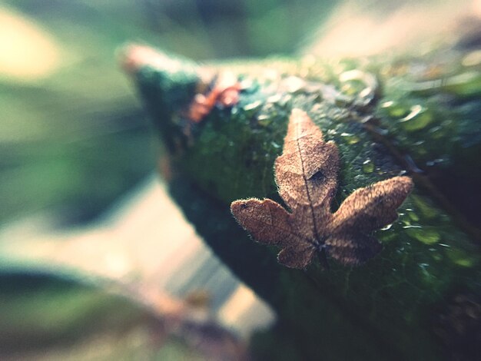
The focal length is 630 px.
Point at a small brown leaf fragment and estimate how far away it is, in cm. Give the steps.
Location: (315, 201)
Opposite edges: (233, 201), (387, 224)
Size in the image = sqrt((387 - 233)**2 + (224 - 201)**2) = 156 px
Physical size ~ 1.6 cm
Depth = focal length * physical size / size in the image = 630 * 1.6 / 156 = 6.5 cm
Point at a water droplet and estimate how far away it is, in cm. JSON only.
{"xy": [423, 234], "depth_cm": 6.4}
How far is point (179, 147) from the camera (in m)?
0.083
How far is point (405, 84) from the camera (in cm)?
7.0
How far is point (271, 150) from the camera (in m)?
0.070
